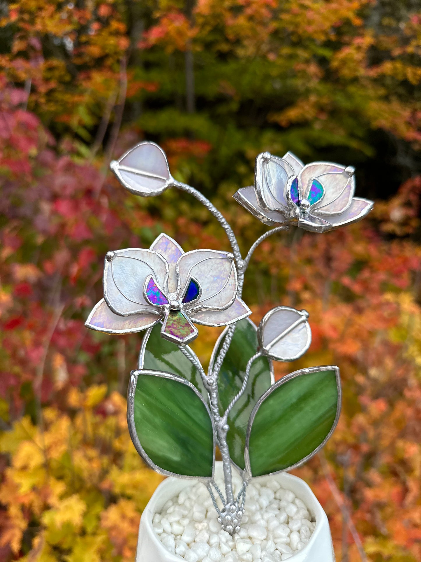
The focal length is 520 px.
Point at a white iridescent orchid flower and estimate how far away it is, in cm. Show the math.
Pixel: (167, 291)
Edges: (104, 294), (237, 286)
Size in the image = sqrt((237 - 104)^2 + (294 - 286)^2) = 133 px
True size: about 7.2 cm
Distance from the camera = focal length * true size / size in the image = 520 * 7.2 / 133 = 28.2 cm
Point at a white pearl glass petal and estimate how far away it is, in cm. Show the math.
Pixel: (118, 321)
Edges: (87, 318), (158, 321)
Size in the image = sqrt((158 - 87)^2 + (321 - 318)^2) = 71 px
True size: about 3.8 cm
Distance from the camera = focal length * true size / size in the image = 520 * 3.8 / 71 = 27.8 cm
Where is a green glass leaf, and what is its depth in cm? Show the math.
Pixel: (235, 383)
Edges: (237, 465), (245, 318)
Size in the image = sqrt((245 - 237)^2 + (465 - 318)^2) = 147 px
True size: about 9.8 cm
Distance from the camera = focal length * true size / size in the image = 520 * 9.8 / 147 = 34.7 cm
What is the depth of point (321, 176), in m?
0.310
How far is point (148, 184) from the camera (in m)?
0.302
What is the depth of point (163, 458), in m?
0.296
